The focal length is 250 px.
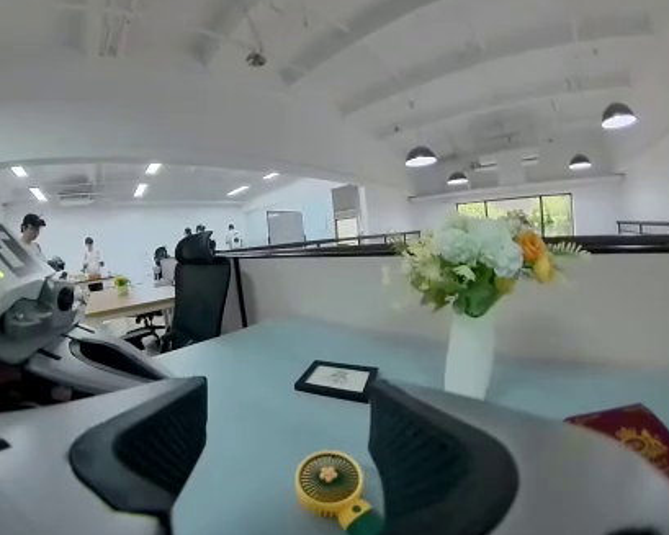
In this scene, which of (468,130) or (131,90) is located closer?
(131,90)

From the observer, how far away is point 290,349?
672 mm

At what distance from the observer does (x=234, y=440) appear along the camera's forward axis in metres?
0.33

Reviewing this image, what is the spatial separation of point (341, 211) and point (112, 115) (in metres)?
4.53

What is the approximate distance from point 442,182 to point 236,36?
5.51m

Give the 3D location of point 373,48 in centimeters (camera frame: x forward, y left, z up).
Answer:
(278.5, -67.4, 300.1)

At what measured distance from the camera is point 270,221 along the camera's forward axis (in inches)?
195.52

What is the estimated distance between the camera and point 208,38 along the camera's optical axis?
202.8 centimetres

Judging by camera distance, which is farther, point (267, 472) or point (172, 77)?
point (172, 77)

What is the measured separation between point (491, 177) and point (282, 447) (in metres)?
6.78

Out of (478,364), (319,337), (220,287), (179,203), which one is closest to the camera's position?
(478,364)

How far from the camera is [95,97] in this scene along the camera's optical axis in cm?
153.0

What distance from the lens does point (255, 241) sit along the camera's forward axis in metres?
5.02

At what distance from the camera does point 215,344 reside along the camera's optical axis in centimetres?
70.4

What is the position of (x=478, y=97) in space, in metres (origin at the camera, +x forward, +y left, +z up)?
(3.803, -2.752, 3.030)

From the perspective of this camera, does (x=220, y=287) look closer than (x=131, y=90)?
Yes

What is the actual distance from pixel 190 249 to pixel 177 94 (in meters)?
2.55

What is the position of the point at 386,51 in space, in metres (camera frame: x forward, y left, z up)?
(2.863, -0.871, 3.017)

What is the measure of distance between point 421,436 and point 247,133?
3796 millimetres

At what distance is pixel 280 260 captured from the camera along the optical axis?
40.04 inches

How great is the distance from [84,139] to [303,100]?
3.34 meters

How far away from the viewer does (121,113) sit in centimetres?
179.6

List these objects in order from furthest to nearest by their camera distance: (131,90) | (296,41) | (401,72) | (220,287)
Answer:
1. (401,72)
2. (296,41)
3. (131,90)
4. (220,287)
